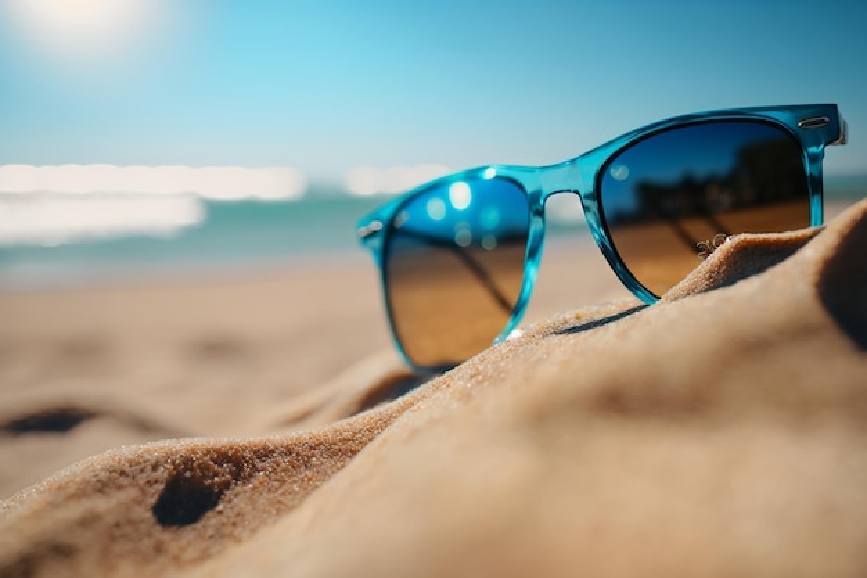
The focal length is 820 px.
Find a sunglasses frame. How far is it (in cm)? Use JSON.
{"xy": [589, 183], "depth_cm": 22.5}
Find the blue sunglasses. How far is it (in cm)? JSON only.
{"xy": [623, 204], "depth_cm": 22.5}
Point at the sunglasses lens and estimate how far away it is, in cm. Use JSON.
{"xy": [701, 196], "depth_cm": 21.6}
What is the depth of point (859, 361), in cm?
12.1
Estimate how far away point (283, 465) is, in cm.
15.3
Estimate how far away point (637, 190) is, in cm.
22.3
